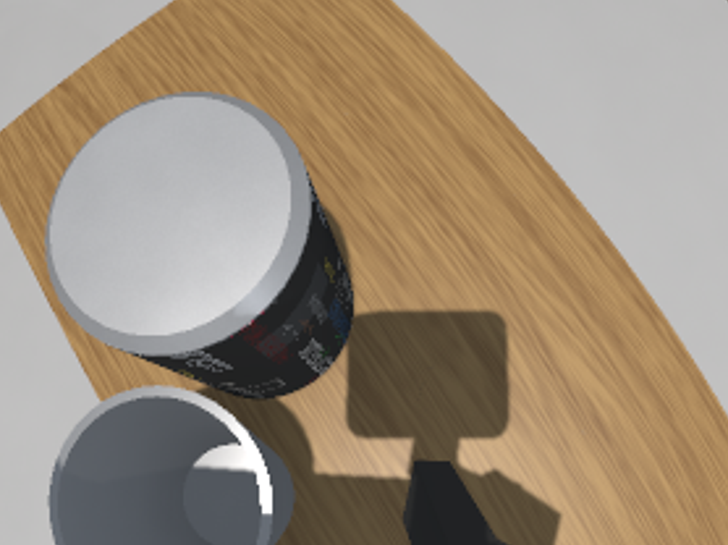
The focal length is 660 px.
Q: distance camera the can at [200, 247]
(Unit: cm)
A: 16cm.
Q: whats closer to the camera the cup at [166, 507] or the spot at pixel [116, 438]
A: The spot at pixel [116, 438].
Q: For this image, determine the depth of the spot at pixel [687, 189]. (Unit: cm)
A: 27cm.
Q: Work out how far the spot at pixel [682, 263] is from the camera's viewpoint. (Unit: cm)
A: 26cm.
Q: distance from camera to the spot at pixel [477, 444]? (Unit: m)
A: 0.24m.
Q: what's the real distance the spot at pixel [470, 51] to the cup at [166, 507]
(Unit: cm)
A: 24cm.
